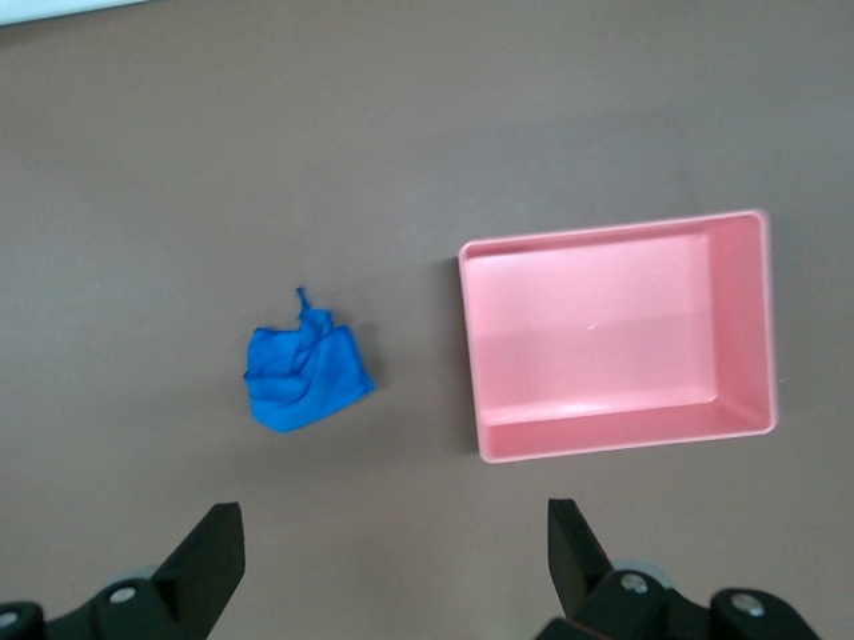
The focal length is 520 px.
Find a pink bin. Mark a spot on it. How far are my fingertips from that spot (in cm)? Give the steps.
Where the fingertips would meet: pixel (396, 510), depth ~ 16.4 cm
Pink bin: pixel (618, 336), depth ~ 64.2 cm
Forward = object depth - fingertip depth = 64.2 - 16.4 = 47.8 cm
Right of the fingertips ~ 24.5 cm
Down from the fingertips ~ -4.2 cm
Straight-line distance = sqrt(forward**2 + right**2 + down**2) = sqrt(47.8**2 + 24.5**2 + (-4.2)**2) = 53.9 cm
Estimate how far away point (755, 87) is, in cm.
60.8
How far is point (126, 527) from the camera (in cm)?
68.8
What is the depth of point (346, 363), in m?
0.636
